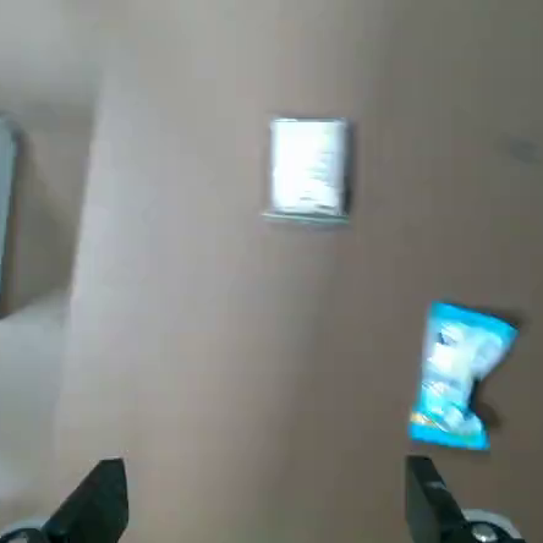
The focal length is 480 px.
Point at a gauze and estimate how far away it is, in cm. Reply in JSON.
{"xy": [310, 168], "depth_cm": 51.2}
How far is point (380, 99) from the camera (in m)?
0.52
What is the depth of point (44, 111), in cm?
53.7
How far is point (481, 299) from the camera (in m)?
0.56
